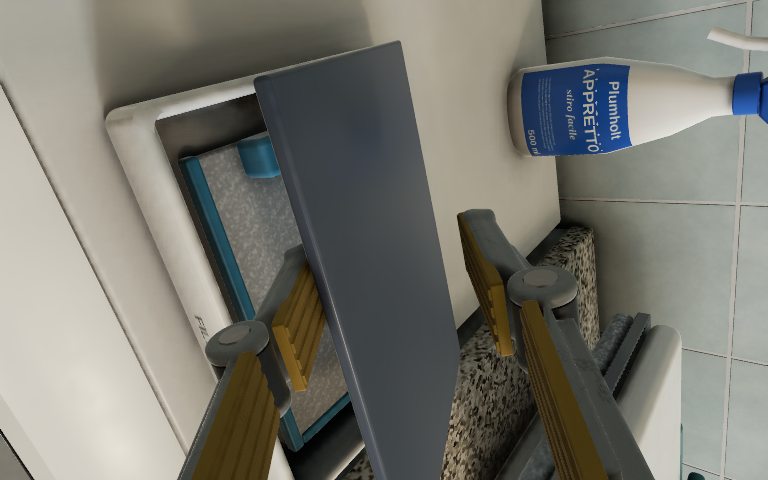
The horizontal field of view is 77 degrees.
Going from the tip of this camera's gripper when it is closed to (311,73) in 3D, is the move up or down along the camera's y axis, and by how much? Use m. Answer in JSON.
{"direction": "up", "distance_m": 0.071}

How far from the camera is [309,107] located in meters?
0.166

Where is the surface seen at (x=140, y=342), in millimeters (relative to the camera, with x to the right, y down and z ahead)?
(-120, 51, 240)

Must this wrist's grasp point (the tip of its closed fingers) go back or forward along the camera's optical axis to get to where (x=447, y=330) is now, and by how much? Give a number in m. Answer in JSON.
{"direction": "forward", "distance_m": 0.176}

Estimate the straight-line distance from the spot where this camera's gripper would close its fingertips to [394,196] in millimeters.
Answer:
89

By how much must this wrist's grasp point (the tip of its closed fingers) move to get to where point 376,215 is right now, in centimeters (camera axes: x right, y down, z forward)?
(-0.7, -2.4, 5.1)

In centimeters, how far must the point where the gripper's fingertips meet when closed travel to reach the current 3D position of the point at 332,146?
5.4

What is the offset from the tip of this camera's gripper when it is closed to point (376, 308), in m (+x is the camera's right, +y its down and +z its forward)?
(-0.006, 0.017, 0.038)

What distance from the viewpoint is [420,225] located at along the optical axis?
0.302 m

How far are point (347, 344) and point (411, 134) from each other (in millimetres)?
167

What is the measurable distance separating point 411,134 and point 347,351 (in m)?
0.168

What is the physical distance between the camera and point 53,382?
0.711ft

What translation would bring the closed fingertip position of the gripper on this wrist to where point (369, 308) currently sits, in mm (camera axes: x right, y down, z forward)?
(-9, 15, 30)

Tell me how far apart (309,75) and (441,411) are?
223 millimetres

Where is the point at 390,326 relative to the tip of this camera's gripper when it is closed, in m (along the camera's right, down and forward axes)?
(0.000, 0.027, 0.054)

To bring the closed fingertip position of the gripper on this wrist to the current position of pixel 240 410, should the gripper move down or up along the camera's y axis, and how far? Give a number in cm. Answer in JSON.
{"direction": "down", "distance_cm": 2.4}

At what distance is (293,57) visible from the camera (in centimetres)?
29.4

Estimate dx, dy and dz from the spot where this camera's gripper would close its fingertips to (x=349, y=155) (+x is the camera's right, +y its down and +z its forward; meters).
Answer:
(-0.017, -0.047, 0.026)

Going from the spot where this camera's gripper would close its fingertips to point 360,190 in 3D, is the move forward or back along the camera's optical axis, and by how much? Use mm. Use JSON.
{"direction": "forward", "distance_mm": 34}

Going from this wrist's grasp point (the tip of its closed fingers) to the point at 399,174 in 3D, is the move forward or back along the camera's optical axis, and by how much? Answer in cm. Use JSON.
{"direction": "forward", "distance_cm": 9.5}
